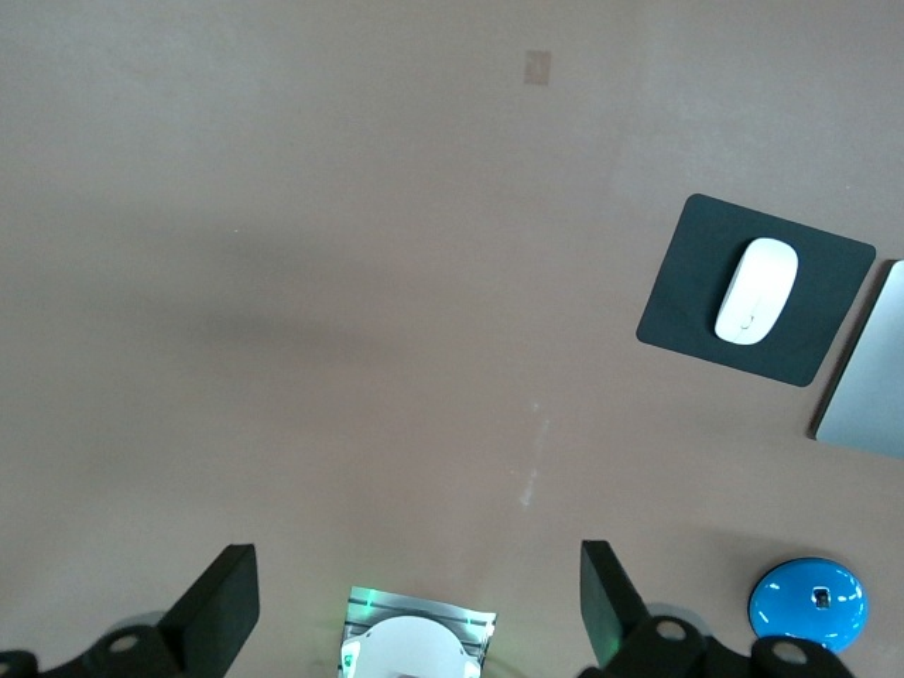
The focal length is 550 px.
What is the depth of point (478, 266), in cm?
57.8
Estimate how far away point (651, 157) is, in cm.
54.0
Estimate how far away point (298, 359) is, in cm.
61.6
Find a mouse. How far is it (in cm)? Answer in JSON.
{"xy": [756, 290], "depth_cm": 54.5}
